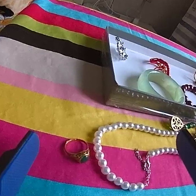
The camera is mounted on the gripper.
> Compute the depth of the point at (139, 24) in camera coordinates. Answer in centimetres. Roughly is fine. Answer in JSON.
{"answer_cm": 103}
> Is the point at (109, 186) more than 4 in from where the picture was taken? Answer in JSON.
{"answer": true}
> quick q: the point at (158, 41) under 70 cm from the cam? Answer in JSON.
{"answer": true}
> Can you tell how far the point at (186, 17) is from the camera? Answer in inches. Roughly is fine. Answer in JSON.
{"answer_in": 33}
